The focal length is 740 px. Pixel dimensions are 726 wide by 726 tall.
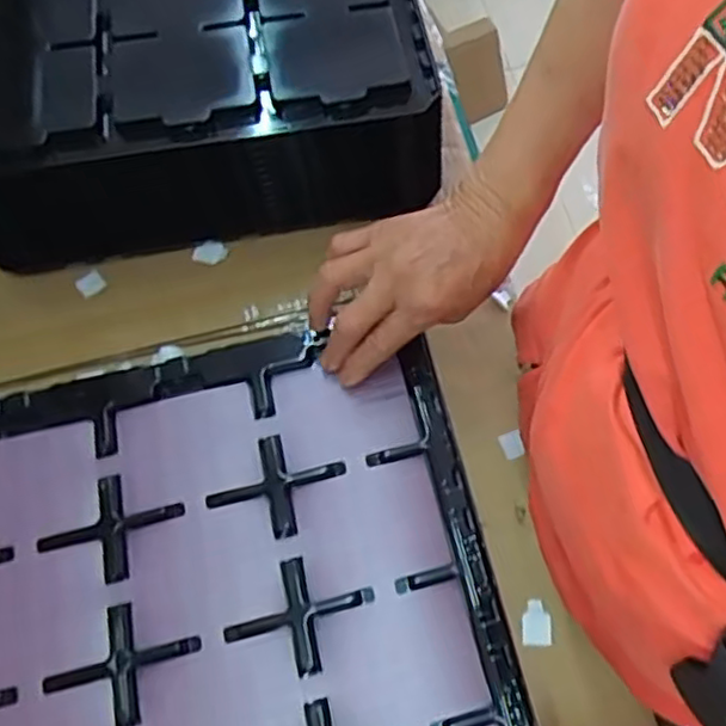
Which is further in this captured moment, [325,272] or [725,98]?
[325,272]

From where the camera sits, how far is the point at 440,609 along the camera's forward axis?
0.453m

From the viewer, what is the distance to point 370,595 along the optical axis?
461mm

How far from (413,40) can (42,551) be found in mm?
426

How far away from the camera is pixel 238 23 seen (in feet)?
1.771

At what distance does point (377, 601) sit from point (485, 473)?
0.120 metres

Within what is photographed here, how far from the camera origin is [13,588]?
1.599 feet

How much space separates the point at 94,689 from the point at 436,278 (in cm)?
31.3

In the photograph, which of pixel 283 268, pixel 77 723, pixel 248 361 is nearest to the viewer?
pixel 77 723

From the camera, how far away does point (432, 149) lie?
23.65 inches

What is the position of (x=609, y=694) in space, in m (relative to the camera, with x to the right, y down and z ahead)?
(0.152, 0.203, 0.450)

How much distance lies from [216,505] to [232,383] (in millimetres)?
85

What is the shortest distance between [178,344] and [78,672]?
8.77 inches

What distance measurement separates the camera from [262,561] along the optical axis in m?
0.478

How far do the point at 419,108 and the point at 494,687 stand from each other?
37.0 centimetres

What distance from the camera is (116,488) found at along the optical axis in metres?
0.506

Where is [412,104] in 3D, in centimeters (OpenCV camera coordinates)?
(3.4, -17.8, 50.6)

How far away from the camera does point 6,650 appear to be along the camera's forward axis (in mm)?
473

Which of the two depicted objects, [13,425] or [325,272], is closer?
[325,272]

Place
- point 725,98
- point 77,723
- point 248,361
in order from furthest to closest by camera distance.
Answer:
point 248,361 → point 77,723 → point 725,98

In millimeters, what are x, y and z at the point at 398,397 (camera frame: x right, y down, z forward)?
(25, 23, 511)

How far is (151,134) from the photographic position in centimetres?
51.3

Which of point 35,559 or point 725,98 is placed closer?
point 725,98
